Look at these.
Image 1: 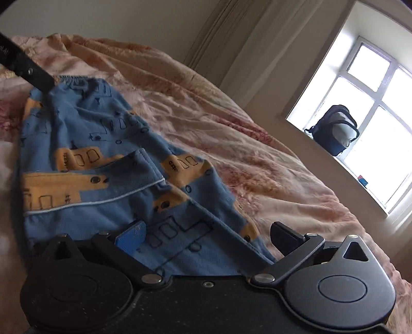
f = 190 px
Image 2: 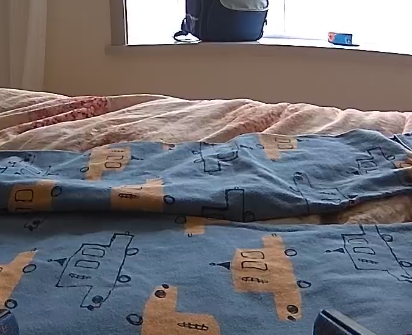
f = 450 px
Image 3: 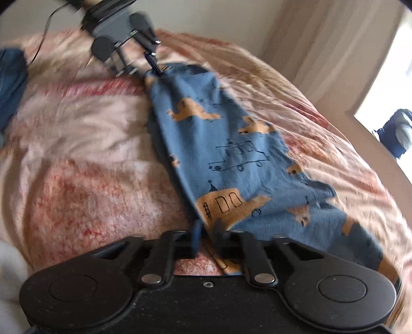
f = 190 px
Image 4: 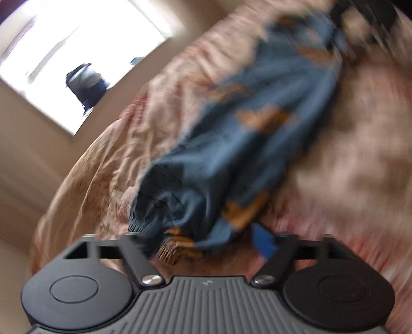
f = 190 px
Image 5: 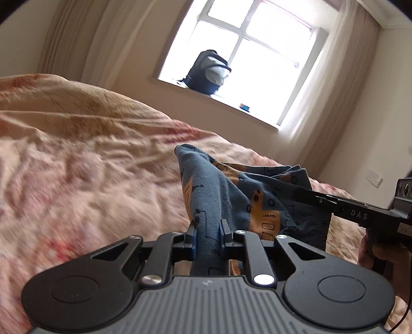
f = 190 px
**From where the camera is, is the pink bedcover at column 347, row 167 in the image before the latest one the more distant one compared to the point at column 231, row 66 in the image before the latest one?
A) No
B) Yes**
A

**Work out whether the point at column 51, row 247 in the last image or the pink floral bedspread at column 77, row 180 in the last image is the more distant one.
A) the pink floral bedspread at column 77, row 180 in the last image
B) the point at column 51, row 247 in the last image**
A

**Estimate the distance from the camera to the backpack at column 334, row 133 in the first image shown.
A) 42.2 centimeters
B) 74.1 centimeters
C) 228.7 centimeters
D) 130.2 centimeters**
D

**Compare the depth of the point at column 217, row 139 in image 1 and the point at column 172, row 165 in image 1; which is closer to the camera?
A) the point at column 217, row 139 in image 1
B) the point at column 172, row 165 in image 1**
B

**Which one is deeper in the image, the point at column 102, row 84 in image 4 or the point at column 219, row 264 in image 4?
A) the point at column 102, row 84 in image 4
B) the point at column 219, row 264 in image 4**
A

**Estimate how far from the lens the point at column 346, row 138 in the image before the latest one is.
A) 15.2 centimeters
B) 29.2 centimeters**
A

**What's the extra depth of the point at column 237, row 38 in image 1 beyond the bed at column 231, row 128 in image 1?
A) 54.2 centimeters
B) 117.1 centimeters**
B

